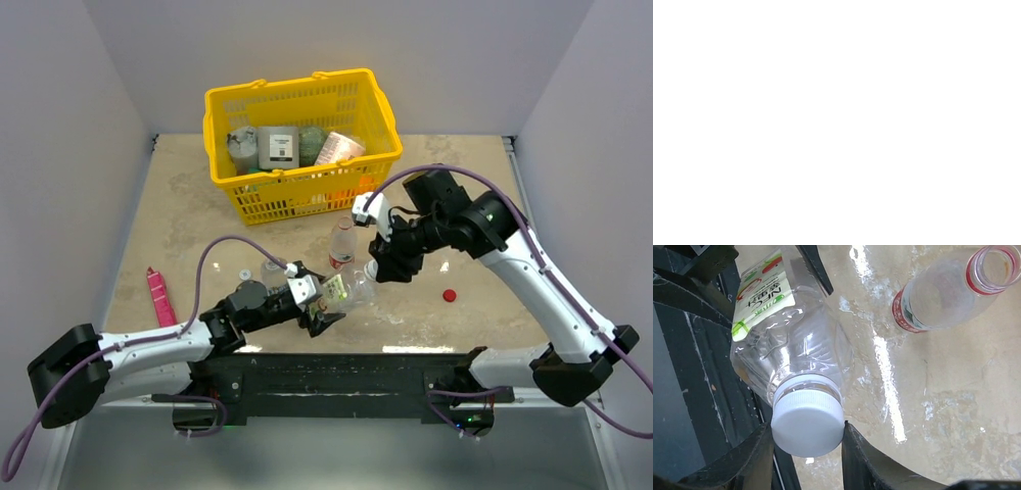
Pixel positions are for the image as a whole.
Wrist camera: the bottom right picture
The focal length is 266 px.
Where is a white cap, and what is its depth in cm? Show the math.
Position in the image: (806, 422)
Endpoints: (771, 423), (844, 423)
Apparent span = 844 - 771 = 73 px
Physical span ≈ 3.7 cm
Depth = focal length · physical span / apparent span = 266 · 3.7 / 73 = 13.5 cm
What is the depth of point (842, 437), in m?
0.14
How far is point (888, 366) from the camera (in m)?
0.40
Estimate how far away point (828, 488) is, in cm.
43.9
